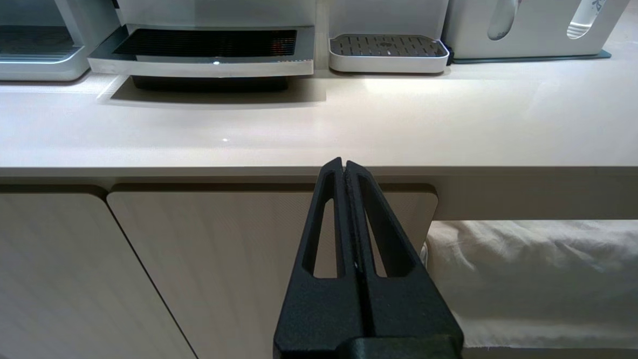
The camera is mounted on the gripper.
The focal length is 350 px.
**Check whether the surface at (98,74) lies at a greater depth than the surface at (178,112). (Y/N)**
Y

**Tell me the distance from the viewpoint to the surface at (35,253). Report lengths in metres. No need to be exact. Digits only.**
0.49

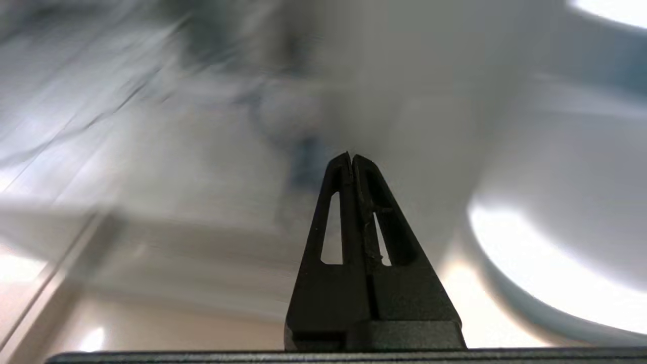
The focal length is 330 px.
**Check whether the surface at (581,166) lies at a greater depth than the surface at (72,267). (Y/N)**
Y

**Tell me the distance from the viewpoint to the surface at (88,305). Report lengths in metres. No need to be exact. Digits only.**
0.37

